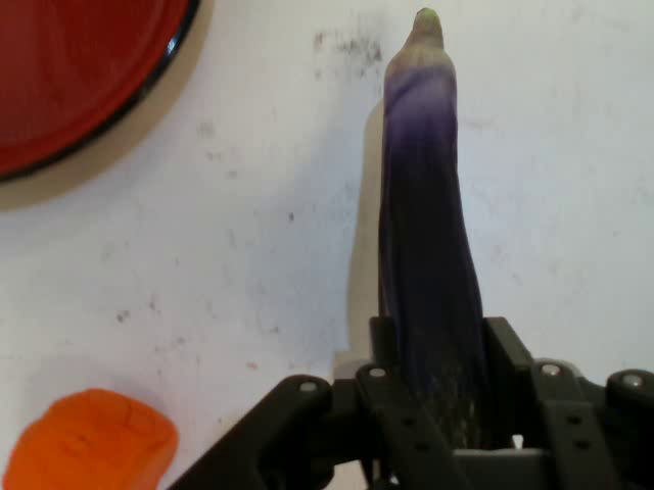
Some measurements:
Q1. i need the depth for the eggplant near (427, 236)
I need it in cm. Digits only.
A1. 17.7

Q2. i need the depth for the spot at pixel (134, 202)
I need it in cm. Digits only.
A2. 30.7

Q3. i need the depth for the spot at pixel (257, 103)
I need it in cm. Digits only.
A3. 30.8

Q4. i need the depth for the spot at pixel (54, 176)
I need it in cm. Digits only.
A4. 31.0

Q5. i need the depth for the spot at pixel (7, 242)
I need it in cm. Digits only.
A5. 30.9

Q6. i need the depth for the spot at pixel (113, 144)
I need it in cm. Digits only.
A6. 31.0

